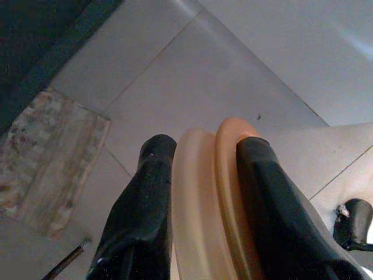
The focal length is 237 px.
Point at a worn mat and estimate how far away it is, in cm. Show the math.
Location: (47, 158)
Opposite edges: (18, 219), (70, 98)
Size in the image = sqrt((70 - 18)^2 + (219 - 98)^2) = 132 px
Physical size ≈ 41.6 cm
Distance = focal length * physical size / size in the image = 237 * 41.6 / 132 = 74.7 cm
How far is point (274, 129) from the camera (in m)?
0.635
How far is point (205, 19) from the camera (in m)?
0.665
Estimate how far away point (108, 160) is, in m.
0.715
